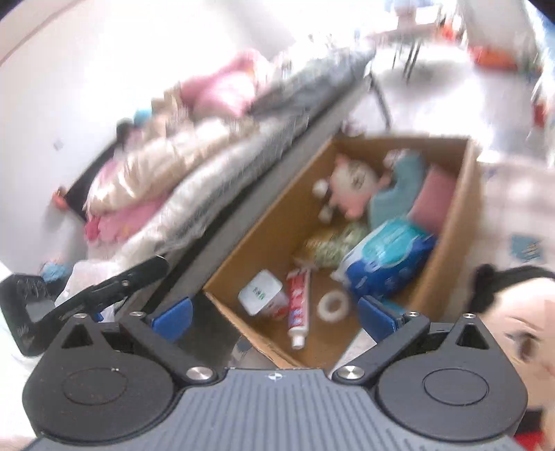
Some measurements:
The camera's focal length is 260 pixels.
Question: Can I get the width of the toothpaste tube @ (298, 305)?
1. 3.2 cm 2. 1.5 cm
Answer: 1

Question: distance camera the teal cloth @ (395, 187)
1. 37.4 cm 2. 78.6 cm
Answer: 1

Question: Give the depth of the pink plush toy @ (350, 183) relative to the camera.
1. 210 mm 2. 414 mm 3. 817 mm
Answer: 2

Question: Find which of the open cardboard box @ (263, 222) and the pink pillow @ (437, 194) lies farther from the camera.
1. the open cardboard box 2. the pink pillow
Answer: 1

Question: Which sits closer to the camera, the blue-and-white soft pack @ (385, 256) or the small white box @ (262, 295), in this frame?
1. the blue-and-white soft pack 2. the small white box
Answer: 1

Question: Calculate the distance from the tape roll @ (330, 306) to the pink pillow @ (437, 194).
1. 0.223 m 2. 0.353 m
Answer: 1

